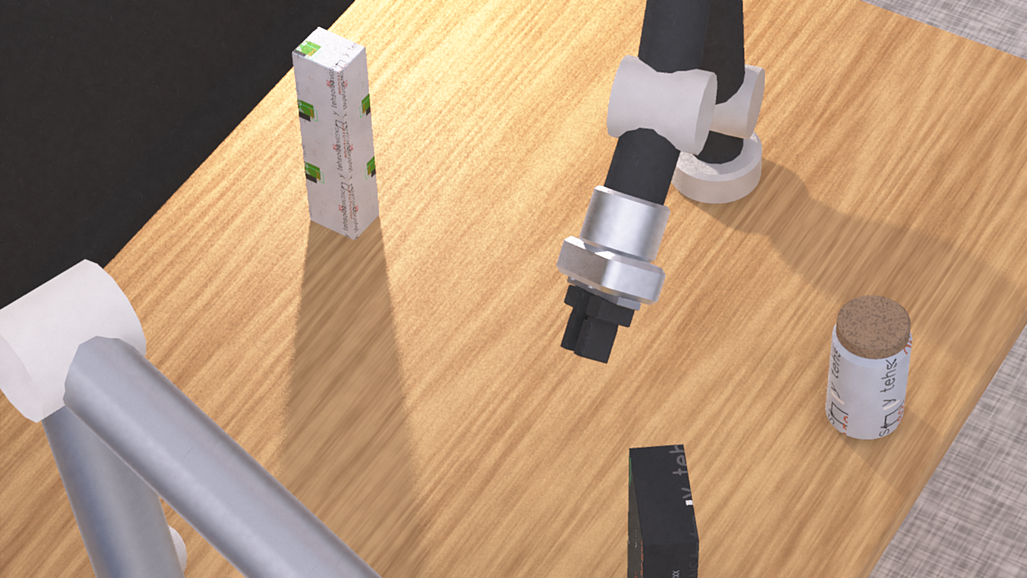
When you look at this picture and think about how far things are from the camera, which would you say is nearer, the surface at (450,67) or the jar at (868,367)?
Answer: The jar at (868,367).
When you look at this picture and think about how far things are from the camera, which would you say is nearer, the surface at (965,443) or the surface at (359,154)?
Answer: The surface at (359,154).
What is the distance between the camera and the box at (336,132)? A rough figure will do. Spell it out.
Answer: Two hundred twenty-nine centimetres.
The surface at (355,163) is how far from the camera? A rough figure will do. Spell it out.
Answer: Two hundred thirty-two centimetres.
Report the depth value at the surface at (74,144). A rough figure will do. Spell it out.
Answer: Two hundred thirty-two centimetres.
